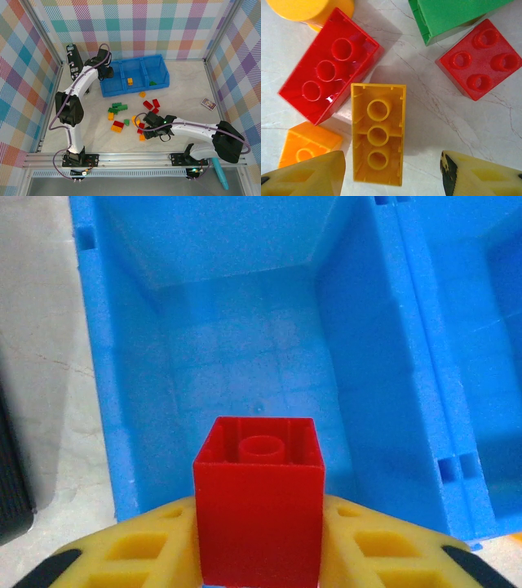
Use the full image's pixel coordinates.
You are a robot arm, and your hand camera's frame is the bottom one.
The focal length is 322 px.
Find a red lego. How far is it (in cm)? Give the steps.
Pixel: (259, 515)
Endpoints: (195, 502), (323, 502)
Apparent size = 323 - 195 = 128 px
True size ~ 3.1 cm
Distance = focal length * true size / apparent size = 322 * 3.1 / 128 = 7.8 cm
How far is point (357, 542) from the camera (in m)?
0.065
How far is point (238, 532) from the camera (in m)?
0.079
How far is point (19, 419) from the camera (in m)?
0.241
